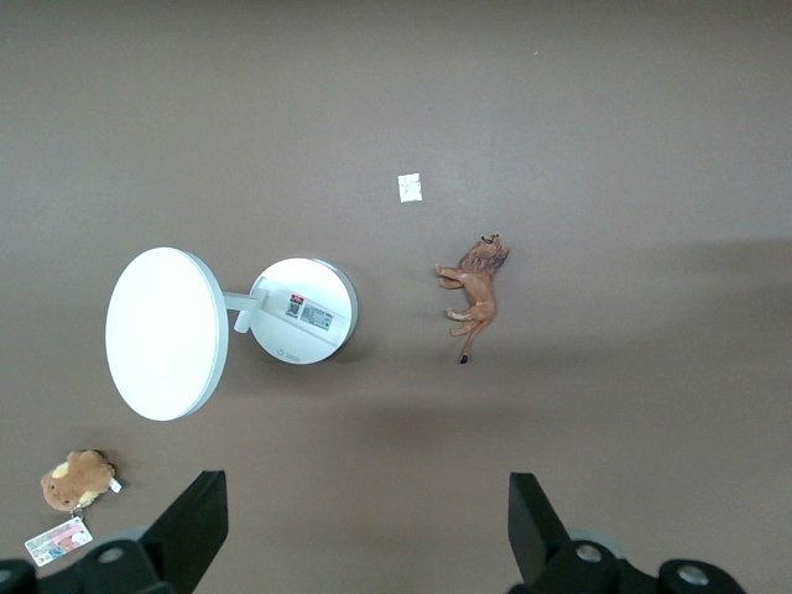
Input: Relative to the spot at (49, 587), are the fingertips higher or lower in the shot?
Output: higher
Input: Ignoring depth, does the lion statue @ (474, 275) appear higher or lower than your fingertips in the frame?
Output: higher
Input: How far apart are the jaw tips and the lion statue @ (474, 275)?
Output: 378 millimeters
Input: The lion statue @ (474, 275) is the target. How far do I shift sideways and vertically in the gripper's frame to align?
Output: right 90 millimeters, up 60 millimeters
